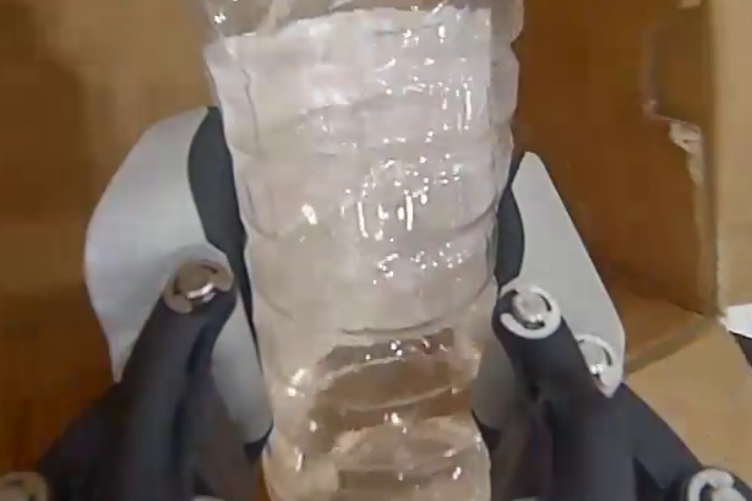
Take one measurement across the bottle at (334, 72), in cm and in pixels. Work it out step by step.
True span ≈ 6.0 cm
Edge pixels: (206, 62), (514, 87)
Span in pixels = sqrt((514 - 206)^2 + (87 - 62)^2) = 309 px
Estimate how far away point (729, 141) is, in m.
0.25
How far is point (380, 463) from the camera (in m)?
0.12
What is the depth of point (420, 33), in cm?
10.2
